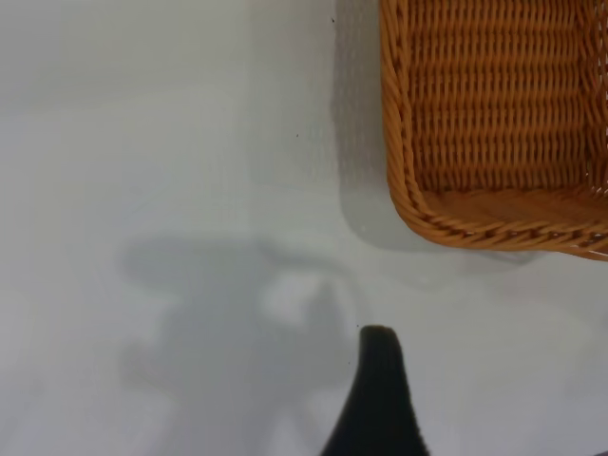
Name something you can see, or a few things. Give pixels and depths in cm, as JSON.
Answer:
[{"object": "brown basket", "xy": [494, 123], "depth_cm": 39.1}]

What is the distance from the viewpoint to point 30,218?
0.370 metres

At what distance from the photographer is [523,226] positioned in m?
0.304

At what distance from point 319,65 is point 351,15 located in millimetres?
42

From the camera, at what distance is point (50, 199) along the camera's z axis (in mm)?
372

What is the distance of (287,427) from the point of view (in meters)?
0.379

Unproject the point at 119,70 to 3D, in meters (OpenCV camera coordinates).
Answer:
(-0.124, -0.107, 0.382)

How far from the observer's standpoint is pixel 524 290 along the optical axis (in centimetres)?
40.2

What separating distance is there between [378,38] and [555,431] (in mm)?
294

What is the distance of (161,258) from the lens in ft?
1.237

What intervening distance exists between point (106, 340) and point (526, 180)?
0.966 ft

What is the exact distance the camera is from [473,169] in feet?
1.280

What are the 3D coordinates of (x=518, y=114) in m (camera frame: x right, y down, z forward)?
(0.139, -0.081, 0.392)

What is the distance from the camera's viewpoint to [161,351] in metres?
0.374

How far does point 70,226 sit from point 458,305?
0.259 meters
